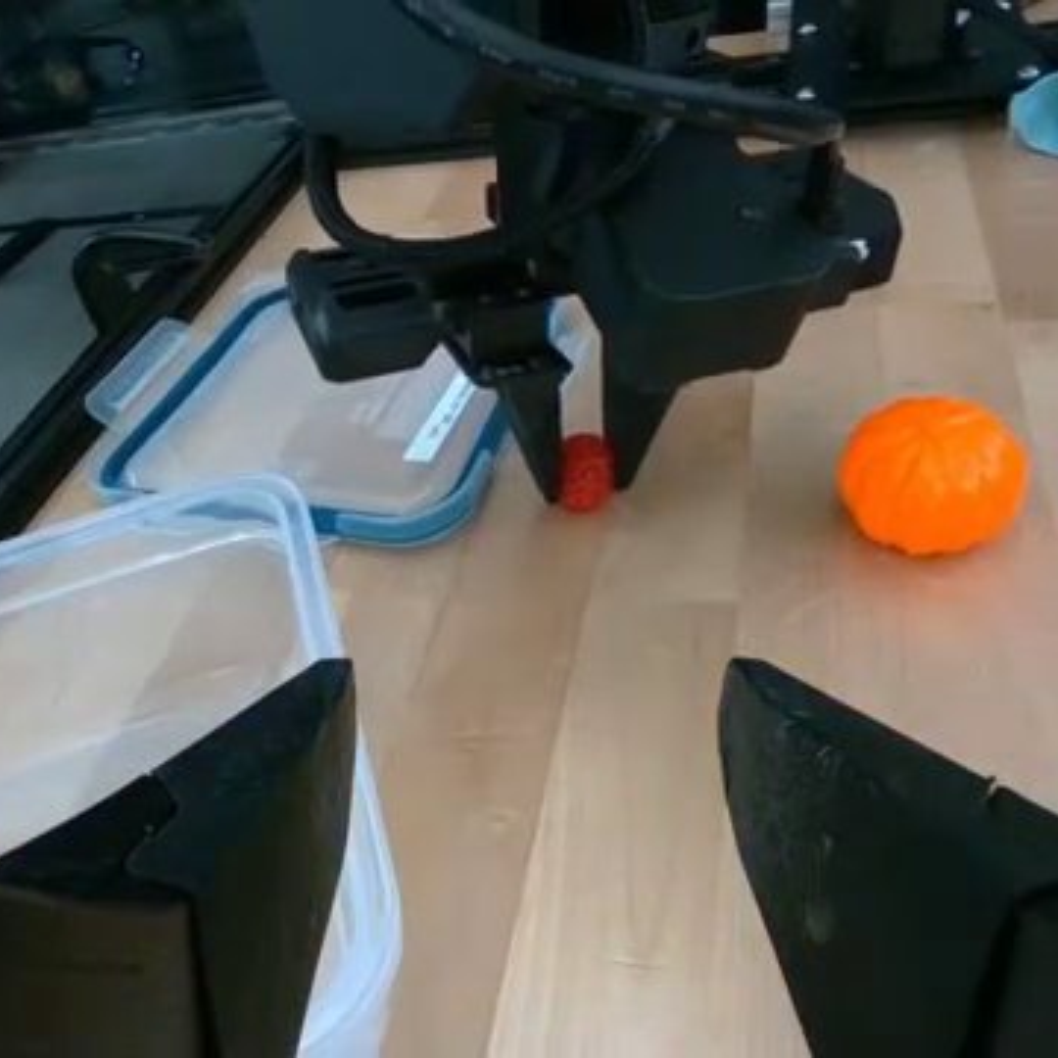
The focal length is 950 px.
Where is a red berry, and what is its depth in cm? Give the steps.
Pixel: (583, 451)
Opposite edges: (586, 433), (586, 512)
Span in pixels = 512 - 433 = 79 px
True span ≈ 2.8 cm
Depth = focal length * true span / span in pixels = 950 * 2.8 / 79 = 33.7 cm
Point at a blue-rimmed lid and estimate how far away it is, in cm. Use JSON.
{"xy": [218, 407], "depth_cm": 42.6}
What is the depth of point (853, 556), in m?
0.30
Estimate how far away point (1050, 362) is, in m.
0.35
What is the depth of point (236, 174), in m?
3.06
